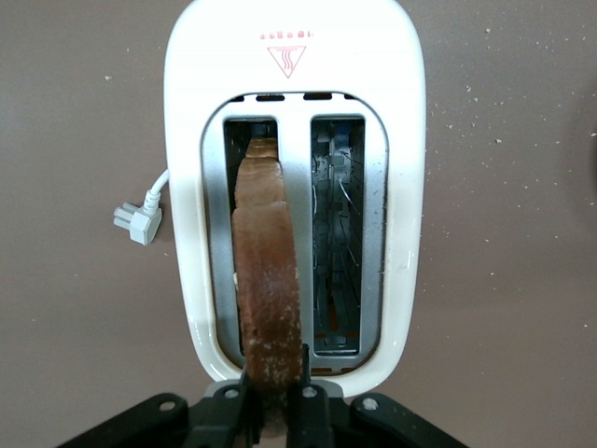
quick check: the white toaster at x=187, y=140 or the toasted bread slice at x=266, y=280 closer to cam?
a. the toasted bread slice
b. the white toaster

a

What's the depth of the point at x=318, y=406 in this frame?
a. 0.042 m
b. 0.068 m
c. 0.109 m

c

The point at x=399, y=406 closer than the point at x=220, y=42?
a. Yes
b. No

a

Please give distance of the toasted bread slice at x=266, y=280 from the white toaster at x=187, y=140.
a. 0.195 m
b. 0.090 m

b

